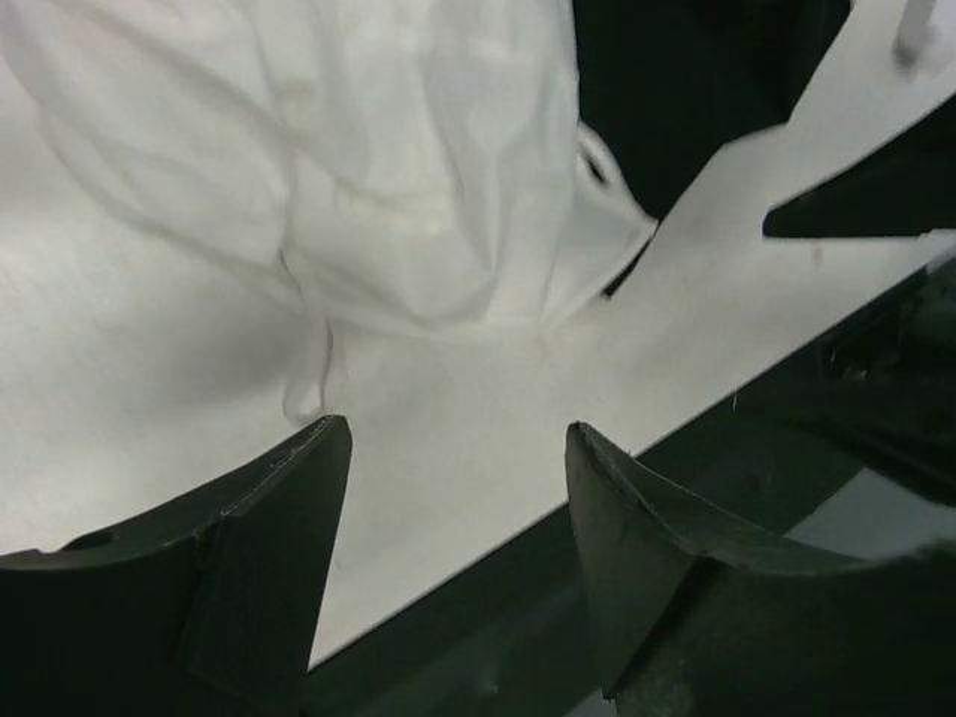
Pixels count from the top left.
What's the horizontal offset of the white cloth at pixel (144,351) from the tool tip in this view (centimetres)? Left: 12.7 cm
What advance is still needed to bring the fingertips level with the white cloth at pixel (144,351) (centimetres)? 6.7 cm
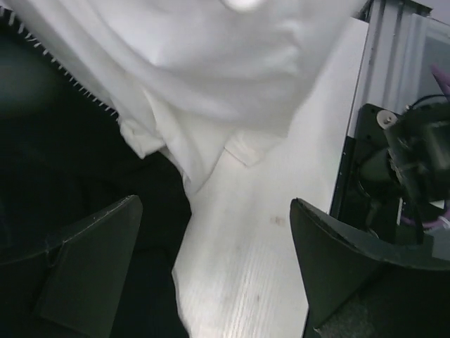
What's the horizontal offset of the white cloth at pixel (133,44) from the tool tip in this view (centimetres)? Left: 5.2 cm
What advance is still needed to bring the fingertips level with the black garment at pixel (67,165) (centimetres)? 6.3 cm
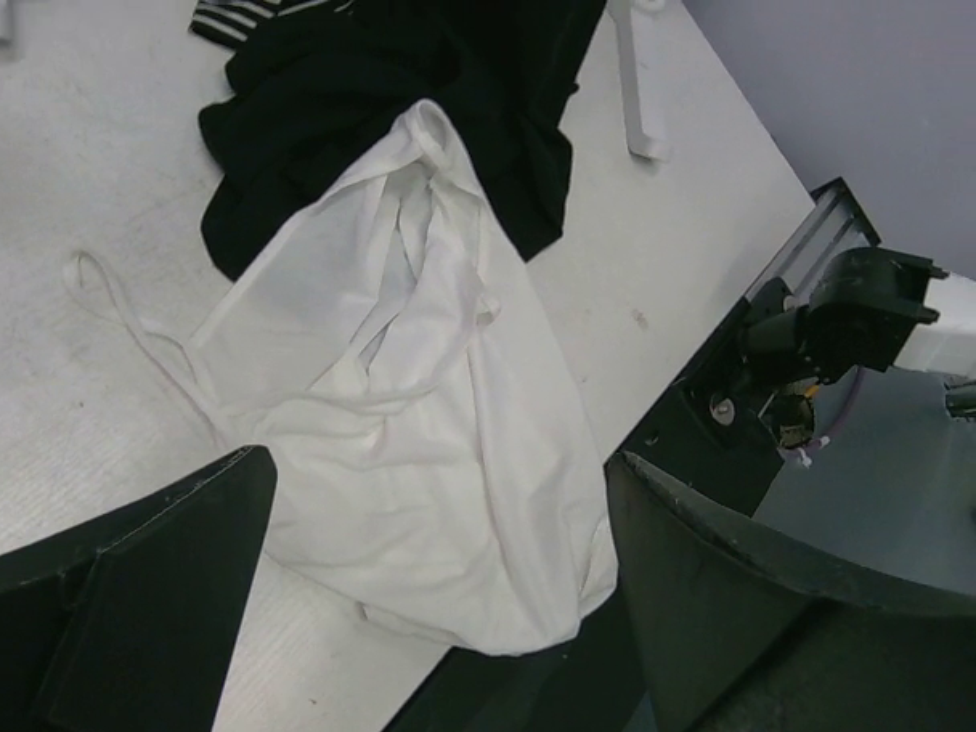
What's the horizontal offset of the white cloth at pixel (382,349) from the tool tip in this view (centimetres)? Left: 4.6 cm
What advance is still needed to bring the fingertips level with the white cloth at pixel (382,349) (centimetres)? 19.2 cm
